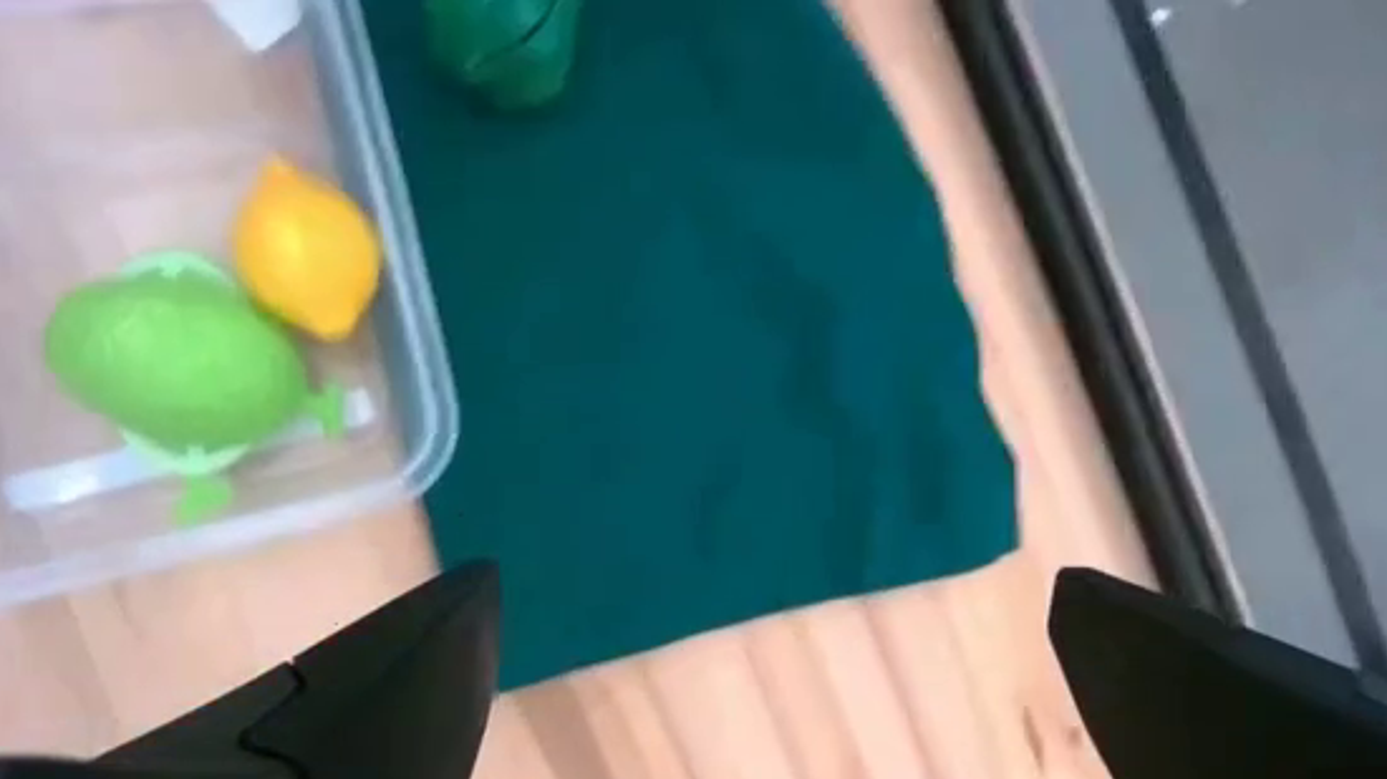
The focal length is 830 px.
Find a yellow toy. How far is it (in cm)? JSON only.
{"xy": [306, 243], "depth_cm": 25.0}
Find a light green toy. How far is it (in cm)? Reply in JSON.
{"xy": [172, 356], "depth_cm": 23.2}
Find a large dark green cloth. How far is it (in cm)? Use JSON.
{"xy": [732, 457], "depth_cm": 31.6}
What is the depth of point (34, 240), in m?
0.268
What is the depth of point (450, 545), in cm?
29.0
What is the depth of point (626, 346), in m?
0.309
